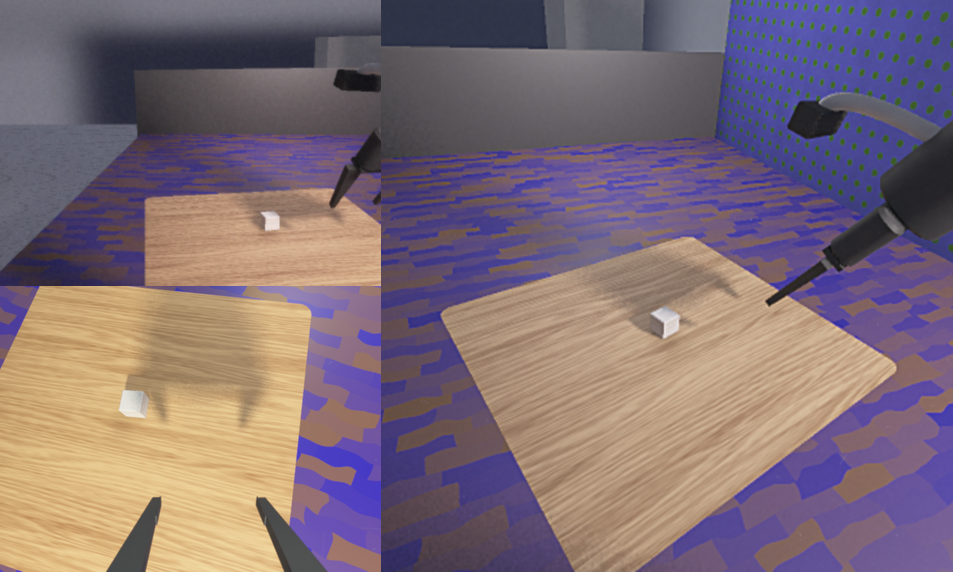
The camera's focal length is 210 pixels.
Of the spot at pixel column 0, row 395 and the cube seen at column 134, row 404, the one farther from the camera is the spot at pixel column 0, row 395.
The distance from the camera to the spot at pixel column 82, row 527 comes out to 8.4in.
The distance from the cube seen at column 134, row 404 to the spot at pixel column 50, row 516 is 5.8in.
